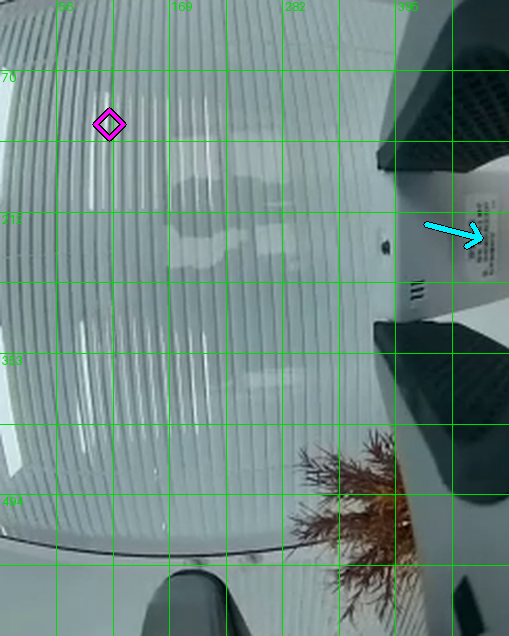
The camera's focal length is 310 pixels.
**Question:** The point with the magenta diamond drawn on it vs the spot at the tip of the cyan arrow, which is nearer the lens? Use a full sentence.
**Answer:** Measured from the camera, the closer of the point with the magenta diamond drawn on it and the spot at the tip of the cyan arrow is the spot at the tip of the cyan arrow.

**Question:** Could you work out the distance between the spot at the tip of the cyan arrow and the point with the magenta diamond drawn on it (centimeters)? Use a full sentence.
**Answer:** The distance from the spot at the tip of the cyan arrow to the point with the magenta diamond drawn on it is 50.9 centimeters.

